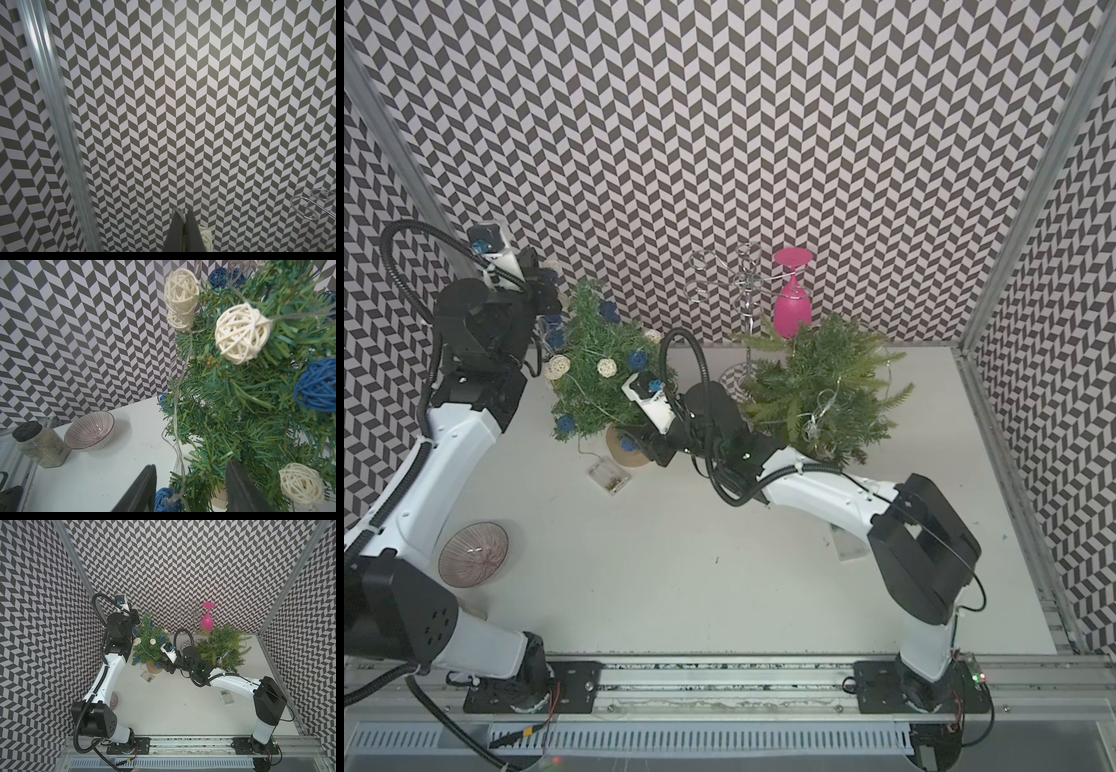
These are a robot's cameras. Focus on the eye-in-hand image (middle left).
### i need the depth for point <17, 297>
In cm, please.
32.7 cm

### What's the distance between point <39, 481> and point <126, 441> (cm)?
20.5 cm

### Of point <122, 469> and point <126, 441>, which has the smaller depth?
Point <122, 469>

### Estimate how far from the lens point <39, 481> is. In cm, please.
33.9 cm

### Point <127, 356> is less than 30 cm from camera, true?
No

